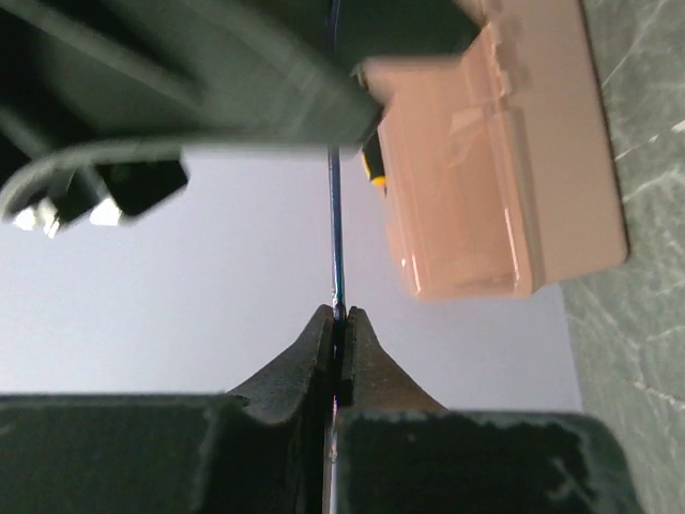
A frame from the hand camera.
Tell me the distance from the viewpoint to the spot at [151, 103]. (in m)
0.104 m.

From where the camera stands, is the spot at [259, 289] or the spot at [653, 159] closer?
The spot at [653, 159].

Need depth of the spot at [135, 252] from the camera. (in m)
0.633 m.

